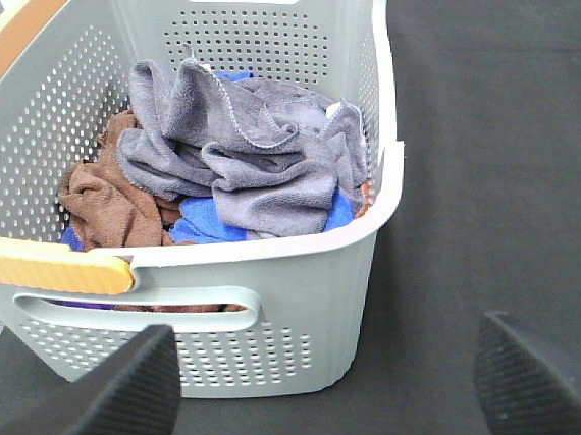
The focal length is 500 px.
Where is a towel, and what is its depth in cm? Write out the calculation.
Pixel: (254, 153)
Endpoints: (142, 128), (363, 182)
Apparent size = √((363 - 142)² + (182 - 128)²) = 228 px
Real size ≈ 19.0 cm
Distance = focal length · real size / apparent size = 500 · 19.0 / 228 = 41.7 cm
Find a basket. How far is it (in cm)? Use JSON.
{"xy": [305, 295], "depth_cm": 25.6}
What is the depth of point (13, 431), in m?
0.075
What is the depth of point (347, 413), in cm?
36.1
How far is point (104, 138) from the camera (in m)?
0.475
